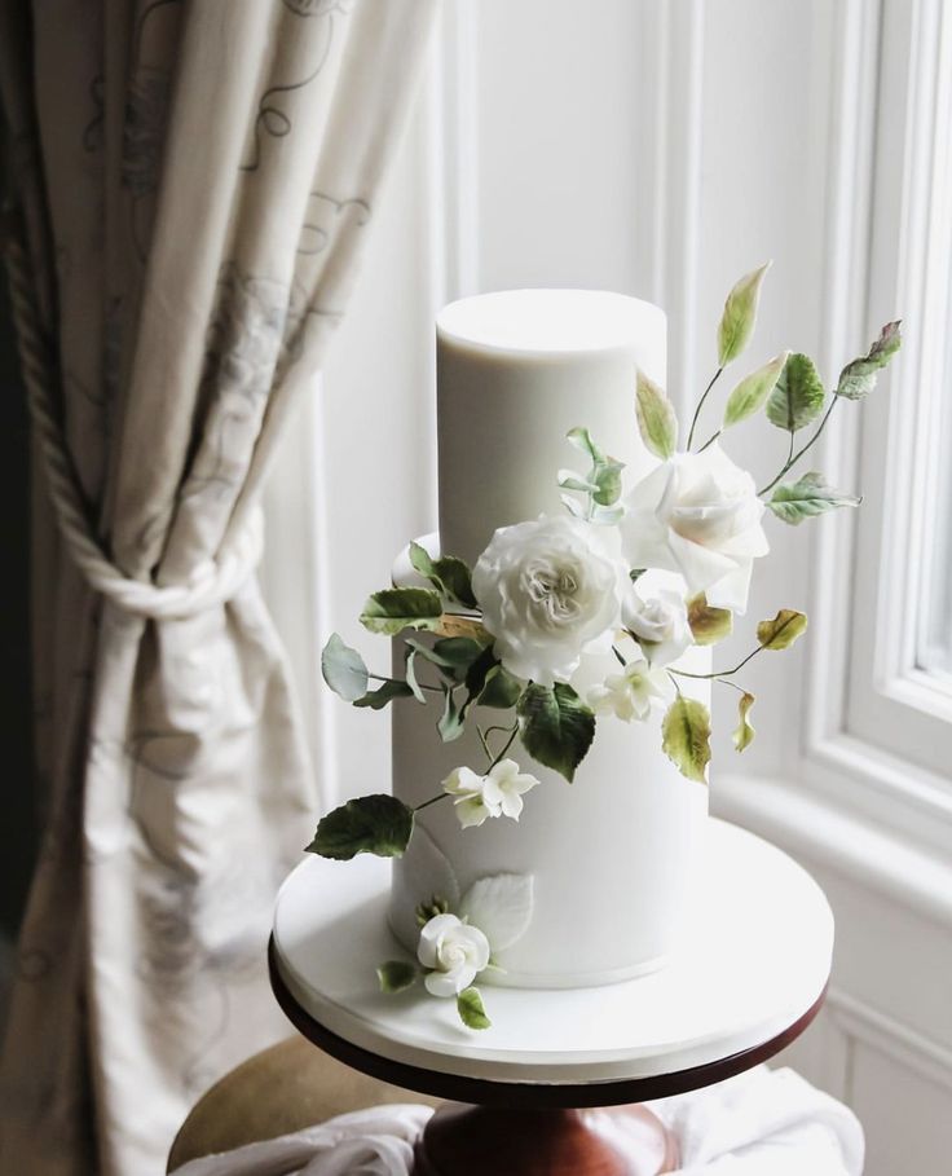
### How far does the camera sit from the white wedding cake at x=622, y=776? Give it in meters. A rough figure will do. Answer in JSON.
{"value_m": 1.3}

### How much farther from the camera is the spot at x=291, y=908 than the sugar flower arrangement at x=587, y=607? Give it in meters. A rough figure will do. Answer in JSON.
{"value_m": 0.2}

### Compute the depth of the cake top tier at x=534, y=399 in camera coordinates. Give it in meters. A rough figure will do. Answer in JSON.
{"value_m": 1.3}

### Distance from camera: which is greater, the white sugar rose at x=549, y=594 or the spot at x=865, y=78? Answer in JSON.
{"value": "spot at x=865, y=78"}

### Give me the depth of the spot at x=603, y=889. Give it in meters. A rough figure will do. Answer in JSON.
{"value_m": 1.3}

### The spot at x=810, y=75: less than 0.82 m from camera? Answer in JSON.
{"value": false}

